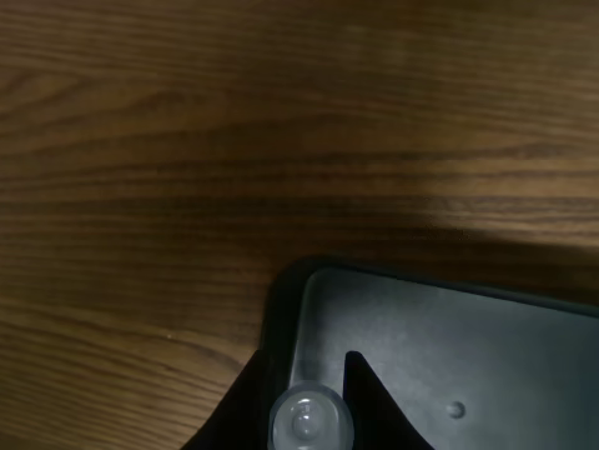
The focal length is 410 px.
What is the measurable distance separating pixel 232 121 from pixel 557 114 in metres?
0.16

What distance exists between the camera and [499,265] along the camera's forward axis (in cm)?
19.1

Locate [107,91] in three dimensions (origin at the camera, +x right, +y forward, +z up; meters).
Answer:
(-0.102, 0.217, 0.071)

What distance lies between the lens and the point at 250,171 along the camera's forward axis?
0.21 meters

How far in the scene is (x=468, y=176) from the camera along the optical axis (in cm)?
19.4

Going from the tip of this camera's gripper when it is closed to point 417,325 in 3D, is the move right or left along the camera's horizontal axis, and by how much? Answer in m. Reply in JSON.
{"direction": "right", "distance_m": 0.054}

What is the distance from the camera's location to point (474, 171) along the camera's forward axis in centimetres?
19.3

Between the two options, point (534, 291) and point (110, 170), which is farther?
point (110, 170)

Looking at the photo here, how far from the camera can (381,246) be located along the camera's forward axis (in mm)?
198

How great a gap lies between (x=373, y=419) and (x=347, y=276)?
127 millimetres

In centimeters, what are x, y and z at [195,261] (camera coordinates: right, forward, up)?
(-5.4, 21.0, -1.9)

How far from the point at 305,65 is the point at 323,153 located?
0.149 feet

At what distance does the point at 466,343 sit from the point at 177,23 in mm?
217

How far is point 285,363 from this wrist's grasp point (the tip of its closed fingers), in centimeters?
10.4

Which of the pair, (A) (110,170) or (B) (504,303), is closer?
(B) (504,303)

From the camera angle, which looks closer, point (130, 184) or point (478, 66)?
point (478, 66)

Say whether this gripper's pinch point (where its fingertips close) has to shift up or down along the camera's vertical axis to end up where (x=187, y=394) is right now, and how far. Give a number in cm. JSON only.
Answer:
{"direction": "down", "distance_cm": 5.2}

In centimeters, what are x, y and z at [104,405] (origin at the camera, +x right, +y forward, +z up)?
(-10.4, 21.6, -9.6)

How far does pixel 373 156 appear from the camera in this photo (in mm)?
199

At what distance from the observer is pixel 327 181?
202mm

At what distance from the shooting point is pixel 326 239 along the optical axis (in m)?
0.20

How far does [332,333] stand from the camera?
196mm

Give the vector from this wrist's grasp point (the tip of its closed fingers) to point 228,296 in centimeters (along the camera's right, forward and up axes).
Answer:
(-3.9, 11.1, -0.1)

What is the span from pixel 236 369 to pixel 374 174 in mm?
121

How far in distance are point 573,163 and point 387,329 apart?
0.12 metres
